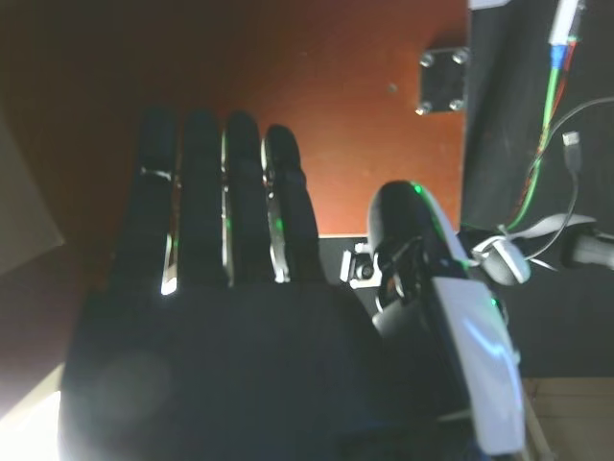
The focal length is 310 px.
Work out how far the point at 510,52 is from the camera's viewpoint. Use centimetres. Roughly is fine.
Looks like 62 centimetres.
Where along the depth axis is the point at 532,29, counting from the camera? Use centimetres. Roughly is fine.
Close to 55 centimetres.
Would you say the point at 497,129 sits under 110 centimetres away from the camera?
Yes
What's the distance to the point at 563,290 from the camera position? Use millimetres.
846 millimetres.
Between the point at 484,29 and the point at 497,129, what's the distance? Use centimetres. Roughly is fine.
approx 22 centimetres
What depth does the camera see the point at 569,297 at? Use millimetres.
850 millimetres.
